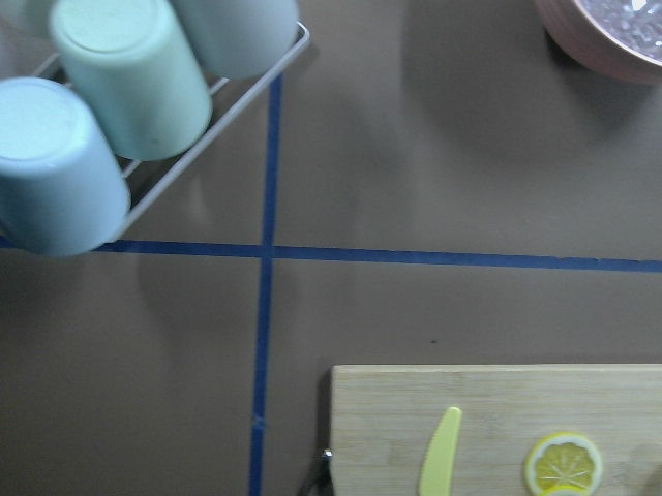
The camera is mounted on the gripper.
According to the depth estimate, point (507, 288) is 37.7cm from the camera.
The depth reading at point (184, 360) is 36.6cm.
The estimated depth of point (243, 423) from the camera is 36.6cm.
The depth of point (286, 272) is 37.2cm.
